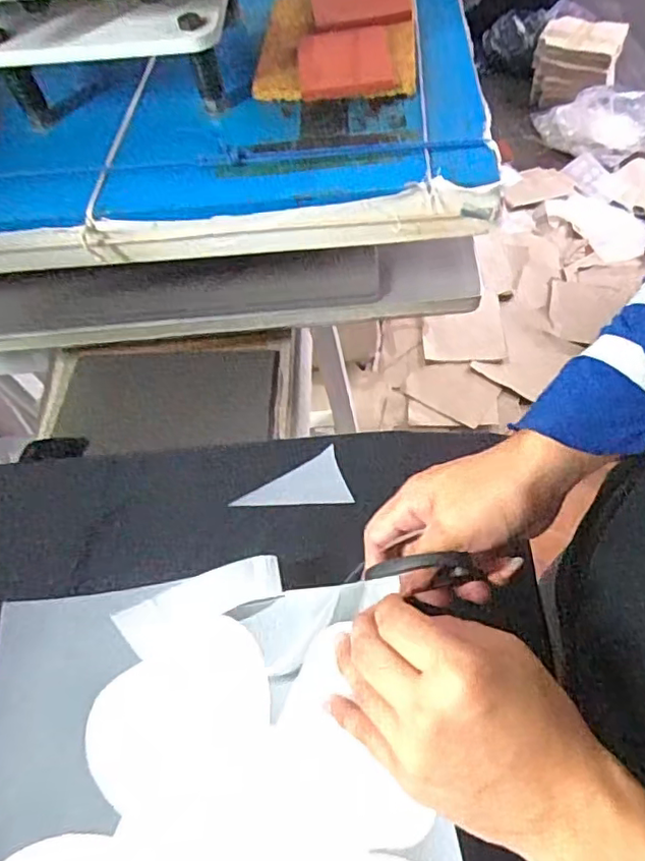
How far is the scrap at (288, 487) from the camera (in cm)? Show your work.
Edges: (230, 506), (333, 446)
Physical size ≈ 8.9 cm
Size in the image = sqrt((333 - 230)^2 + (506 - 446)^2) = 119 px
Focal length ≈ 600 px
Depth = focal length * physical size / size in the image = 600 * 8.9 / 119 = 44.9 cm
